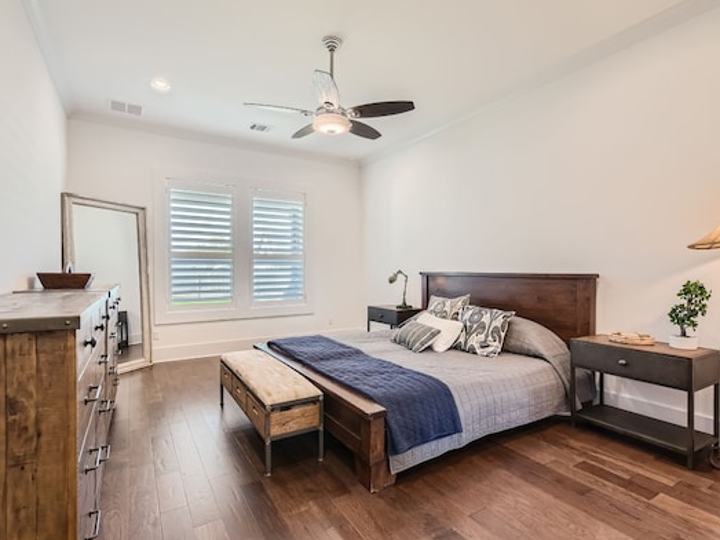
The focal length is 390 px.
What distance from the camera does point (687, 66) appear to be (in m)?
2.81

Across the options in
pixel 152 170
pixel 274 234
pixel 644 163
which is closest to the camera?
pixel 644 163

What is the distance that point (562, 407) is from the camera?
3.02 meters

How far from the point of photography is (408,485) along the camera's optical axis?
221cm

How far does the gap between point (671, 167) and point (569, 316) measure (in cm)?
138

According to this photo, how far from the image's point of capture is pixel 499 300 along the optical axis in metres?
4.04

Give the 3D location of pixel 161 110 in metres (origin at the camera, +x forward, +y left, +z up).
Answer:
(4.48, 2.28, 1.82)

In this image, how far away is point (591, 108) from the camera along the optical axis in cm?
341

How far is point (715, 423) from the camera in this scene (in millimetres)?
2545

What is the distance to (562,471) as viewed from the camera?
2.34m

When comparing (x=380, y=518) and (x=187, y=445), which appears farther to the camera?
(x=187, y=445)

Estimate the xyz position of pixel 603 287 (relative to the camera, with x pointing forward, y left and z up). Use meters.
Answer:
(3.30, -2.08, -0.15)

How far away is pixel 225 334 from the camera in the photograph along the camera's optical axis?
5494 millimetres

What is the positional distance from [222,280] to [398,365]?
343 cm

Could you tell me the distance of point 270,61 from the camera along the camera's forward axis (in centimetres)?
338

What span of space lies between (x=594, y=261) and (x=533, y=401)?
1.41 metres

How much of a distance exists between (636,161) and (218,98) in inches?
157

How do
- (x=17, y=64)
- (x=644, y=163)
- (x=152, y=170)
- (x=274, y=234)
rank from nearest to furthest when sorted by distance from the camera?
(x=17, y=64) → (x=644, y=163) → (x=152, y=170) → (x=274, y=234)

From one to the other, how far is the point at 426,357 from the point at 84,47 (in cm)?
379

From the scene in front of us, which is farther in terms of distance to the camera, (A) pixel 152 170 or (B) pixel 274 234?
(B) pixel 274 234

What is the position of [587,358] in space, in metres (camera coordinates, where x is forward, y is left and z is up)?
(2.91, -1.71, -0.67)

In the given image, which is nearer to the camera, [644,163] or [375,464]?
[375,464]

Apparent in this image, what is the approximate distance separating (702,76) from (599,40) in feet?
2.51
